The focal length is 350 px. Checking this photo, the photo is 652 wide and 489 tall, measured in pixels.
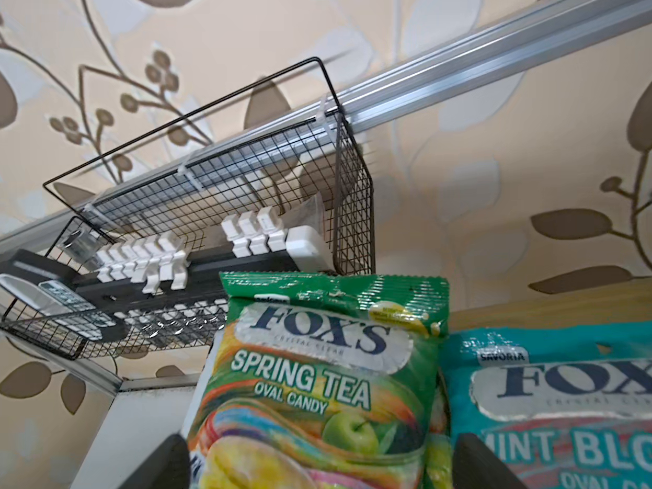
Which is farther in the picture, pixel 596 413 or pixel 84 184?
pixel 84 184

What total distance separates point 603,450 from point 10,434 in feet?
3.305

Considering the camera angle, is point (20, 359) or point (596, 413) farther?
point (20, 359)

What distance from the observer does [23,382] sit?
0.753 meters

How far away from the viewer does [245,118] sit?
358 millimetres

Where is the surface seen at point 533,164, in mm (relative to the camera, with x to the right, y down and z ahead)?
(205, -74, 351)

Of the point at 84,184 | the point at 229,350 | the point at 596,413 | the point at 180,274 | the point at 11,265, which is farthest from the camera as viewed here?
the point at 84,184

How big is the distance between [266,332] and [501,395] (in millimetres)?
113

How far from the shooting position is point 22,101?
38.1cm

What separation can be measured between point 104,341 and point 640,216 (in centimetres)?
59.2

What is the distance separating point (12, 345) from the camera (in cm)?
75.1

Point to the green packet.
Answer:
[323,377]

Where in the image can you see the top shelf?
(557, 296)

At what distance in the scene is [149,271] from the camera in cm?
26.6

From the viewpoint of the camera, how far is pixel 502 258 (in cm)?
43.9

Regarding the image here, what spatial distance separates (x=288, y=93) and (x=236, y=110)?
0.187 feet

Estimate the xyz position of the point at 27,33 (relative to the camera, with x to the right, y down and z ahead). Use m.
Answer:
(-0.279, -0.184, 0.330)

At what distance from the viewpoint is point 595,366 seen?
0.460 feet

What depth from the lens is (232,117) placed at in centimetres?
35.9
